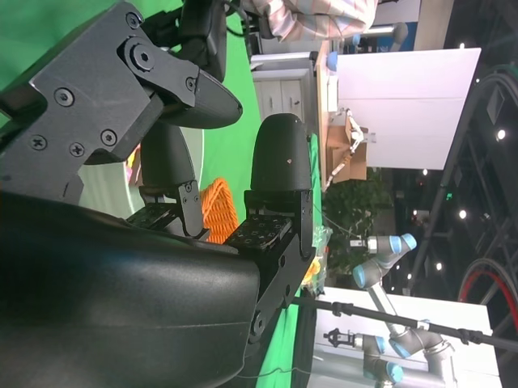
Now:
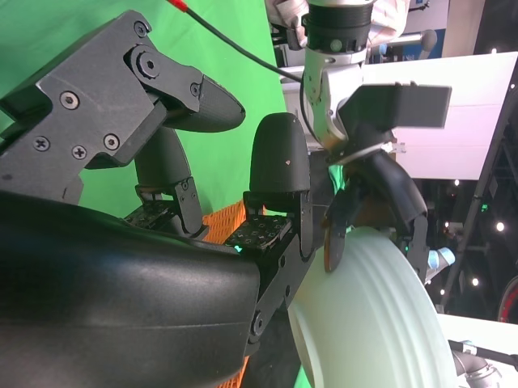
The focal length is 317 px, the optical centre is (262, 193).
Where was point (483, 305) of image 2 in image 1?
[445, 288]
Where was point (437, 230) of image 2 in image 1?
[406, 218]
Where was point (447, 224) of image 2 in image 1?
[415, 212]
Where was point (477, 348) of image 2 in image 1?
[430, 324]
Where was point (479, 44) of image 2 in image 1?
[449, 38]
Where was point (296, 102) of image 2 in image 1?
[271, 90]
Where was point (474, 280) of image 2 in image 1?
[438, 264]
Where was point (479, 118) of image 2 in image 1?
[444, 110]
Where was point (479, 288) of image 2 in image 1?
[442, 272]
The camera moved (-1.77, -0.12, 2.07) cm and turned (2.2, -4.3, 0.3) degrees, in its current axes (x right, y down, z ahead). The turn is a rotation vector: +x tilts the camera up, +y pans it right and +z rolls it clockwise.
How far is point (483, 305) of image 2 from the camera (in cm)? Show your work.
Same point in image 1: (445, 288)
Lens distortion: small
With the camera's turn undone = (445, 288) rotated by (-2.2, 4.3, -0.3) degrees = (481, 305)
Shift in x = 481 - 483 = -2 px, too small to triangulate
Depth ~ 490.7 cm
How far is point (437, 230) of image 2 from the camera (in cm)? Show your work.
Same point in image 1: (406, 218)
Lens distortion: small
With the camera's turn undone = (406, 218) rotated by (-2.2, 4.3, -0.3) degrees = (437, 231)
Shift in y = 231 - 230 = 1 px, too small to triangulate
Depth ~ 518.9 cm
